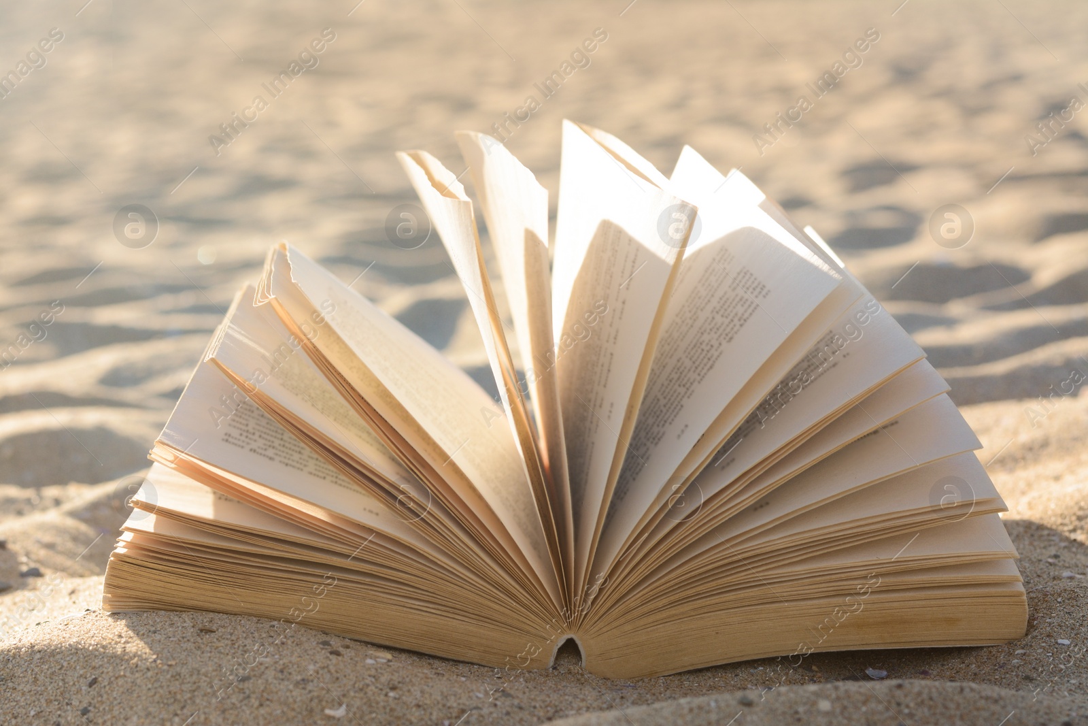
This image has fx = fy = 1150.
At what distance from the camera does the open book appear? 28.4 cm
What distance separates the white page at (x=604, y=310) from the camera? 28.1 cm
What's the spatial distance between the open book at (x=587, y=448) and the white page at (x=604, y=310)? 3.4 cm
